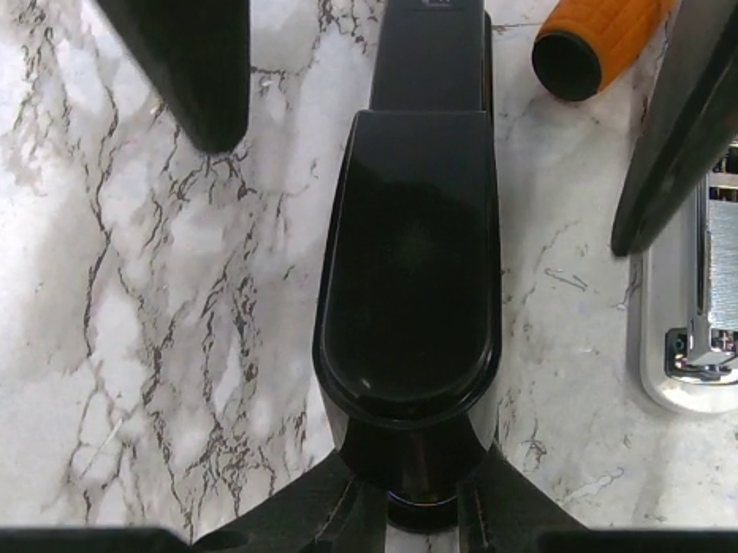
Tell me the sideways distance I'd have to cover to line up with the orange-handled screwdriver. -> right 4.9 cm
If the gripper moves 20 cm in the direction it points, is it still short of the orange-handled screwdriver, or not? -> no
